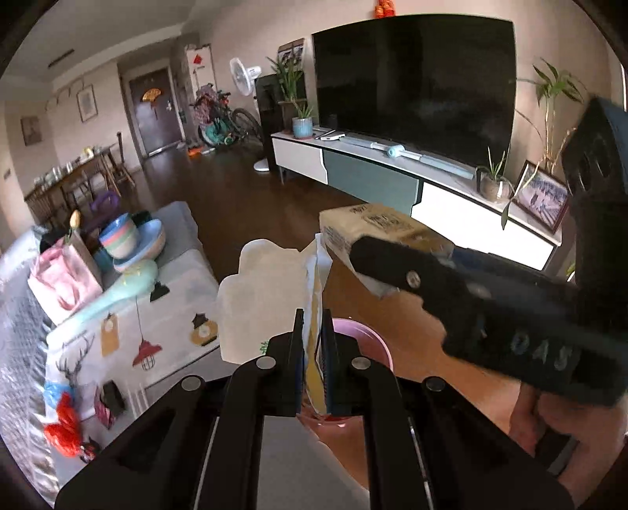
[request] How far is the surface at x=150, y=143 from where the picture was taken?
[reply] Depth: 405 cm.
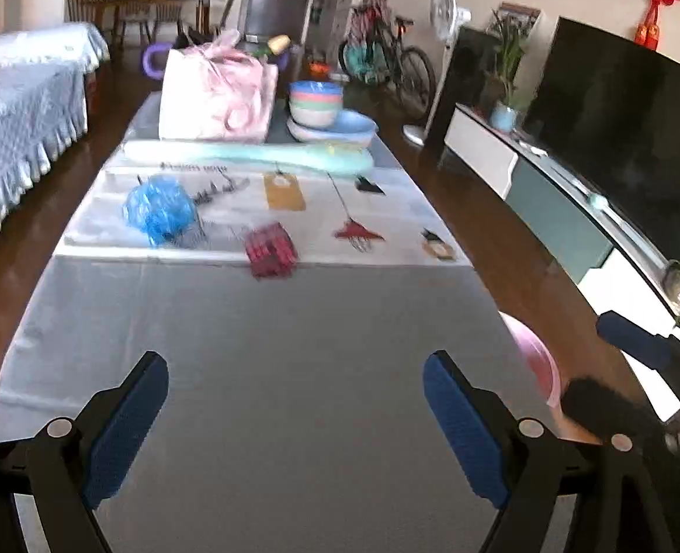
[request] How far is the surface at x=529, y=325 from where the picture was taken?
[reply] Depth: 113 cm.
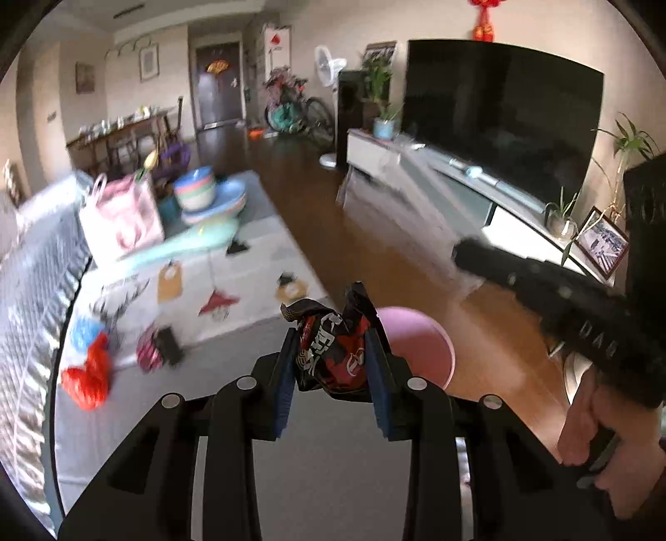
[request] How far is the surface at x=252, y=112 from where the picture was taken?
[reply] Depth: 414 cm.
